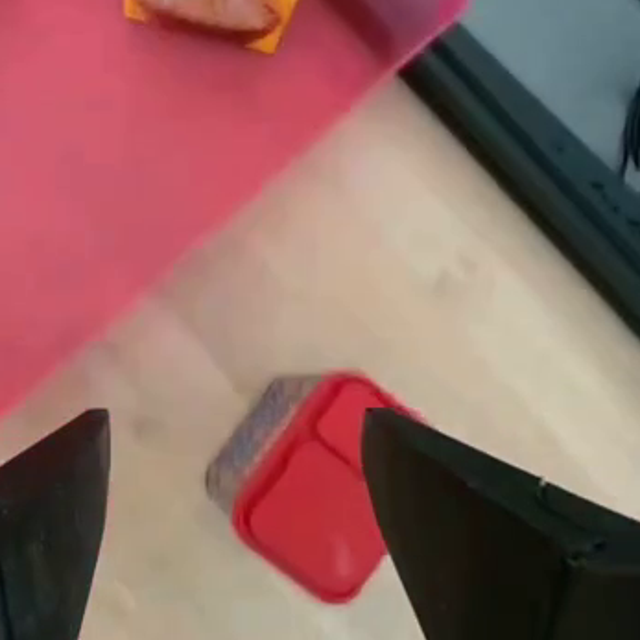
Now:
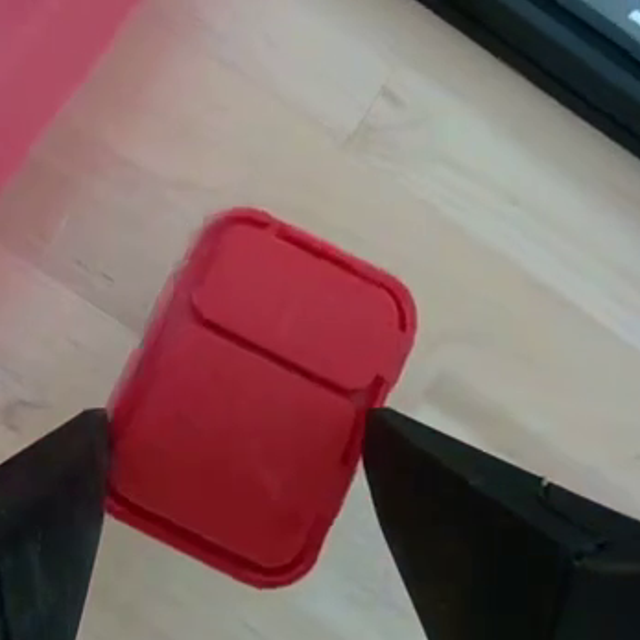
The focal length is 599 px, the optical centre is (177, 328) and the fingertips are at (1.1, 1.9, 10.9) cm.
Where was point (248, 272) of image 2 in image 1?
[351, 415]
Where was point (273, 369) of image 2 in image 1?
[350, 474]
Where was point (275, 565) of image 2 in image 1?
[338, 591]
